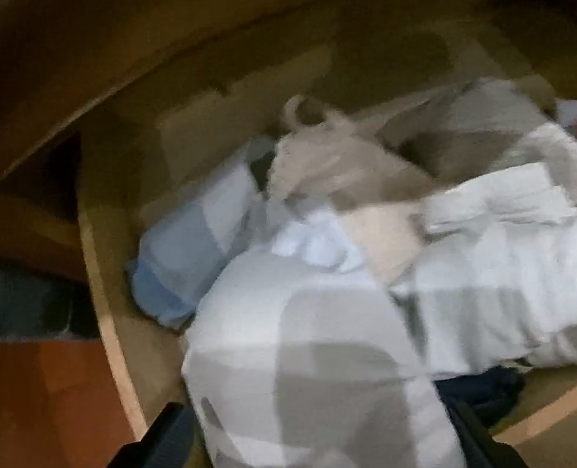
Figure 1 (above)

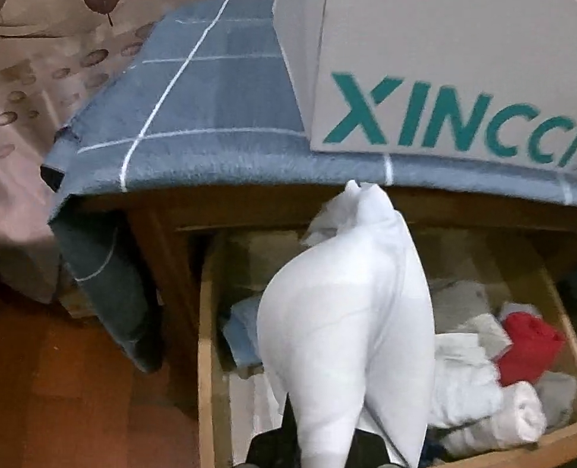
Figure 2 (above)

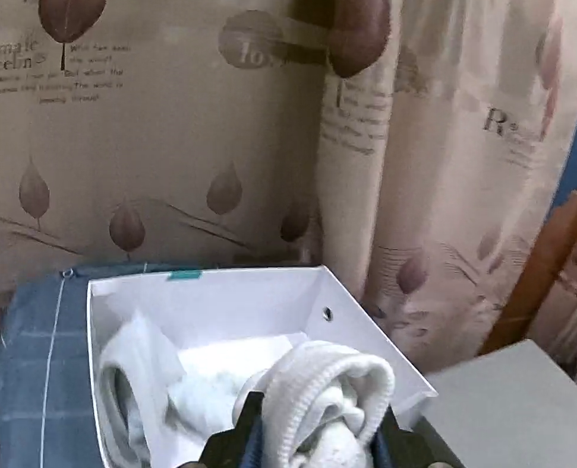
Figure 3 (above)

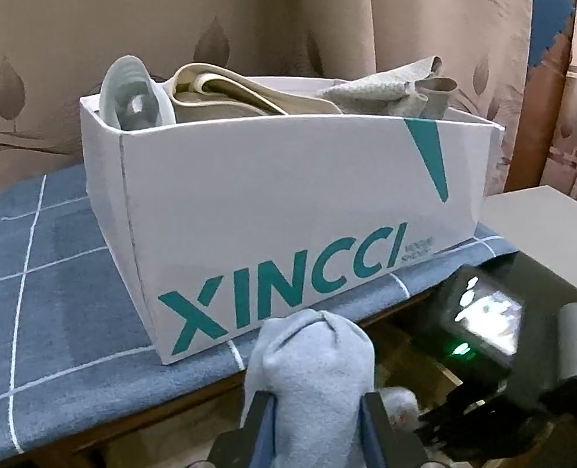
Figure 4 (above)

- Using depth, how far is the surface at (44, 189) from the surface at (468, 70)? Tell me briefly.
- About 689 millimeters.
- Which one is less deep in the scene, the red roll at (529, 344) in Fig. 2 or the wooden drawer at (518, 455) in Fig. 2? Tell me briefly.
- Going with the wooden drawer.
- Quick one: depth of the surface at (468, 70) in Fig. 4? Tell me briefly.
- About 563 millimeters from the camera.
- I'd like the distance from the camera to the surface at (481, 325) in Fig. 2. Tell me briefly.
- 280 millimeters or so.
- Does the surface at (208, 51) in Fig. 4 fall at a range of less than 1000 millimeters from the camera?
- yep
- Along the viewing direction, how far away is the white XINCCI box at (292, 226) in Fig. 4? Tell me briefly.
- Roughly 178 millimeters from the viewpoint.
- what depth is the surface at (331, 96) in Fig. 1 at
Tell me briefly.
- Around 250 millimeters.
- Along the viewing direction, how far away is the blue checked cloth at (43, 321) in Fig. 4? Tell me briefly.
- It's 192 millimeters away.
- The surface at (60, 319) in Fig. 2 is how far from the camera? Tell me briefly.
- Close to 668 millimeters.
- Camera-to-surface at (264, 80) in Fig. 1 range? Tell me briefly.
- About 266 millimeters from the camera.
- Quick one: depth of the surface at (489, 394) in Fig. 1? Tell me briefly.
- Roughly 143 millimeters.
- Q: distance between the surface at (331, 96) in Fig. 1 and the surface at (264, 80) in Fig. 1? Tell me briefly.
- Best guess: 55 millimeters.
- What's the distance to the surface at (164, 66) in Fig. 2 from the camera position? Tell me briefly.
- Estimated at 265 millimeters.
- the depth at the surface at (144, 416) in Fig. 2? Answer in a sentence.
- The camera is 550 millimeters from the surface at (144, 416) in Fig. 2.
